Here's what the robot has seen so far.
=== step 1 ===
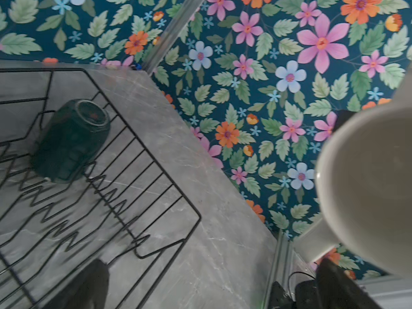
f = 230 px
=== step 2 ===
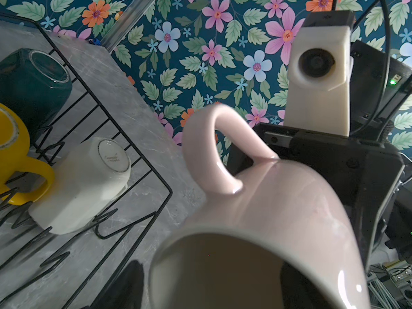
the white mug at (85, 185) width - 3.0 inches
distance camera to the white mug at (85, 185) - 10.4 inches
